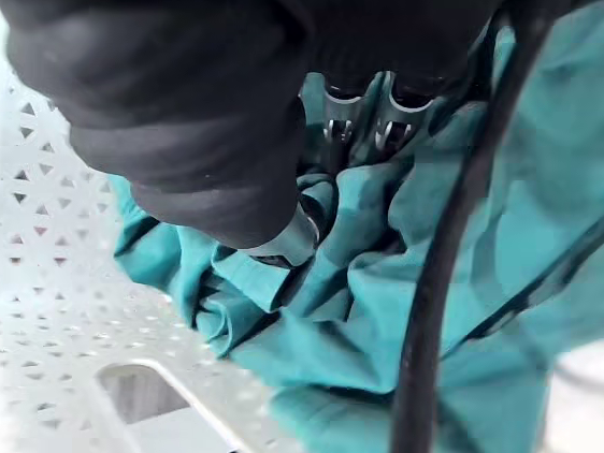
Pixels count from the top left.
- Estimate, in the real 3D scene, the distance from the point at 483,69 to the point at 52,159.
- 18.8 cm.
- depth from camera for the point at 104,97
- 4.3 cm.
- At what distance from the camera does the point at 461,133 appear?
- 11.9 cm.
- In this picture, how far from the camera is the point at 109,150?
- 4.9 cm.
